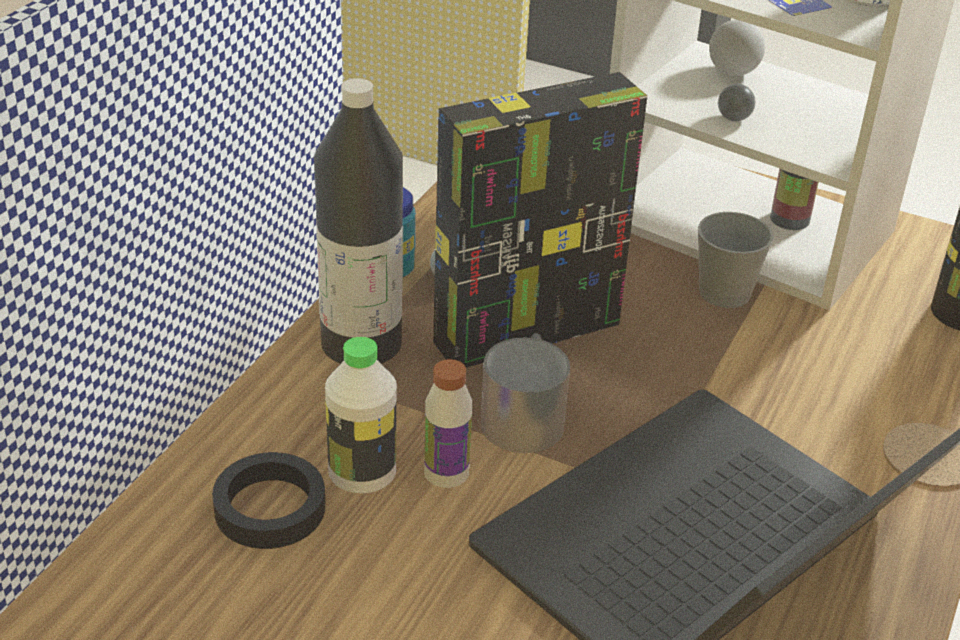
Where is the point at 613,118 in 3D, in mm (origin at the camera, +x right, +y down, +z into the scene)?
(132, -200, 1388)

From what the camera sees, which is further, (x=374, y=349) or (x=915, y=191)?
(x=915, y=191)

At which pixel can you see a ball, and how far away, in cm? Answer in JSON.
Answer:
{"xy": [737, 48], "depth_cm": 165.0}

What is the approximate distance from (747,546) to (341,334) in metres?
0.473

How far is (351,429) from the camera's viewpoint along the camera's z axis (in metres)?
1.291

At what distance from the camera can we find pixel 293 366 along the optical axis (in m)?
1.487

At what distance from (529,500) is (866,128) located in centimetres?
53.4

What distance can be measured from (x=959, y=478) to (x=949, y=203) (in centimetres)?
186.4

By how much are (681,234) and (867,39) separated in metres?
0.354

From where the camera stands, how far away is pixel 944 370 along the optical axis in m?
1.524

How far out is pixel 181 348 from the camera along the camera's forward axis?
74.69 inches

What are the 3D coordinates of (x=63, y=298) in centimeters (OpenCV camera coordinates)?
(-48.4, -2.5, 162.5)

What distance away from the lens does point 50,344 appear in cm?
162.9

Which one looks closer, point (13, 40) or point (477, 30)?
point (13, 40)

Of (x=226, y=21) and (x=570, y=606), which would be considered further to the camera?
(x=226, y=21)

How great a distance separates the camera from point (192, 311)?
1895mm

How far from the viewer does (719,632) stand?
105.0cm

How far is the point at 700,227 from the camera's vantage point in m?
1.577
